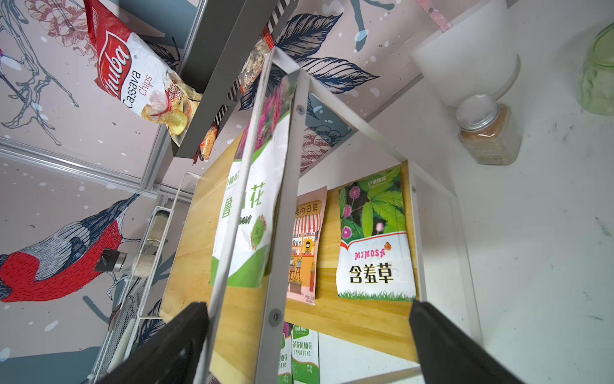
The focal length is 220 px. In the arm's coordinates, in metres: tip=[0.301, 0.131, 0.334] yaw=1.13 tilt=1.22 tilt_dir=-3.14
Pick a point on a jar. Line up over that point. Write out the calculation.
Jar: at (491, 133)
Where the gripper would land: (499, 327)
Gap right in the picture ≈ 0.083 m (measured in the arm's xy plane; from this camera angle, the point appears left of the landing spot)
Gap up in the picture ≈ 0.194 m
Picture right, in the arm's axes = (cos(yaw), sin(yaw)) = (cos(1.13), sin(1.13)) = (0.427, 0.904)
Picture up, in the arm's axes = (-sin(yaw), cos(yaw)) = (-0.904, 0.427)
Move = gap right × picture right + gap up × picture up = 0.083 × (0.427, 0.904) + 0.194 × (-0.904, 0.427) = (-0.140, 0.158) m
Goal = tip + move = (0.301, 0.131) + (-0.140, 0.158) = (0.161, 0.289) m
Distance to move = √((-0.140)² + 0.158²) = 0.211 m
Already lined up (within 0.02 m)? 0.211 ≥ 0.02, so no
